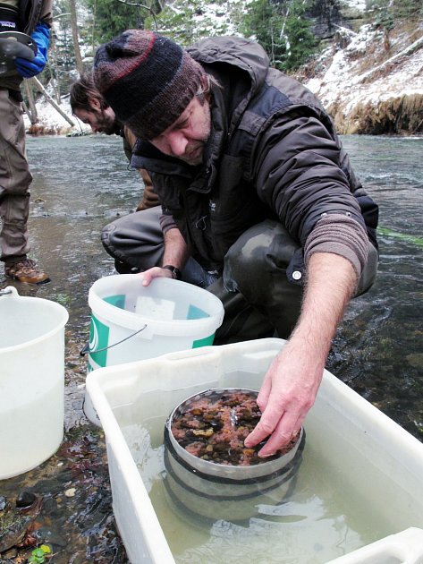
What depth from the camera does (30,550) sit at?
112 centimetres

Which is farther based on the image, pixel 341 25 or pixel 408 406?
pixel 341 25

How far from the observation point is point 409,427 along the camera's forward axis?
1.55 metres

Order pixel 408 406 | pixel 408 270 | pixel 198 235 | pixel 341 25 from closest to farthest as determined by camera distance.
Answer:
pixel 408 406, pixel 198 235, pixel 408 270, pixel 341 25

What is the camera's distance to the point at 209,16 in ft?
139

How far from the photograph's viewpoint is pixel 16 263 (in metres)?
2.98

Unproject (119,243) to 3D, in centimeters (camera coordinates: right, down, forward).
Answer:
(-52, -22, 266)

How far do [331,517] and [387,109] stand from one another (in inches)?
589

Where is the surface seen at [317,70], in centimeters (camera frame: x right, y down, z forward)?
(553, -1108, 2447)

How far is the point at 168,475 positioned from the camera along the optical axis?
1.15 meters

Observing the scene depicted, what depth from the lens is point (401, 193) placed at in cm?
539

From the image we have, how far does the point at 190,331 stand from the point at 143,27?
43929 mm

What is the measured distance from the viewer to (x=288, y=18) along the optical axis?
1126 inches

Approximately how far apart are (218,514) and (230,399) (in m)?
0.30

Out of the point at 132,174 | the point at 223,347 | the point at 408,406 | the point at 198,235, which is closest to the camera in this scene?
the point at 223,347

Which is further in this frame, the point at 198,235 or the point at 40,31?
the point at 40,31

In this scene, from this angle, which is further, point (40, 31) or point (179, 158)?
point (40, 31)

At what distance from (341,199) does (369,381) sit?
0.83 m

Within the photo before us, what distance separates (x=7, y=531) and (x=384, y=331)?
173 cm

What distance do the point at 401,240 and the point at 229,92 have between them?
2454mm

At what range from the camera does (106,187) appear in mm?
6500

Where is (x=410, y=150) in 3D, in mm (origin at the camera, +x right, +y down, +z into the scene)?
(4125, -2722, 9703)

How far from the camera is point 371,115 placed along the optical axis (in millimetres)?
14242
